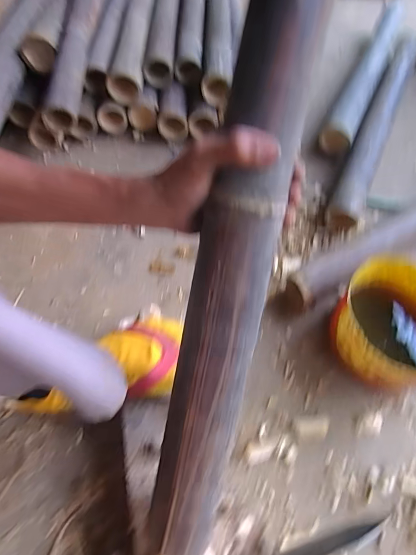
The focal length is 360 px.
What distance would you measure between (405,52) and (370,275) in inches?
21.74

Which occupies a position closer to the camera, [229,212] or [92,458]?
[229,212]

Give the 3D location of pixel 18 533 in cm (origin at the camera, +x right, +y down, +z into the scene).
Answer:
(-20.5, 27.6, 42.5)

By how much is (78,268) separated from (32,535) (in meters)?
0.340

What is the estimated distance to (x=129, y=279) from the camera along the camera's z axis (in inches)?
22.93

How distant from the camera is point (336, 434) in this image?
0.463m

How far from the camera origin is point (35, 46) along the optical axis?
2.278 feet

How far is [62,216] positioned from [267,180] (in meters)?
0.174

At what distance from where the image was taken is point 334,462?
44.9cm

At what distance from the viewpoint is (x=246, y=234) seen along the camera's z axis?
0.255 meters

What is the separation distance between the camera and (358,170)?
0.572m

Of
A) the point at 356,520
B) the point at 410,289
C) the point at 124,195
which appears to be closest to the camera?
the point at 124,195

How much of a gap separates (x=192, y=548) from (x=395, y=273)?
1.255 ft

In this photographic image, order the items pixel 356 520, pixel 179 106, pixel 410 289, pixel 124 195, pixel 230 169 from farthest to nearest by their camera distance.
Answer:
1. pixel 179 106
2. pixel 410 289
3. pixel 356 520
4. pixel 124 195
5. pixel 230 169

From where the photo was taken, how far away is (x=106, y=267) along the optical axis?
1.952 ft

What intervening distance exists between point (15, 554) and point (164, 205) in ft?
1.344

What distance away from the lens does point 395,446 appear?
45.2 cm

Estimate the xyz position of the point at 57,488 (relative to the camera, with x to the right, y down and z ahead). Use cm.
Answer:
(-17.4, 24.2, 45.0)

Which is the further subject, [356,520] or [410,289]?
[410,289]

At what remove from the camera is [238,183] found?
0.246 m

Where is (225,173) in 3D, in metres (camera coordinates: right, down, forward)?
(0.012, -0.073, 0.246)

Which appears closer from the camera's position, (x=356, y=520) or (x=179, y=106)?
(x=356, y=520)

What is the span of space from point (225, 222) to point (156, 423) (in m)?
0.279
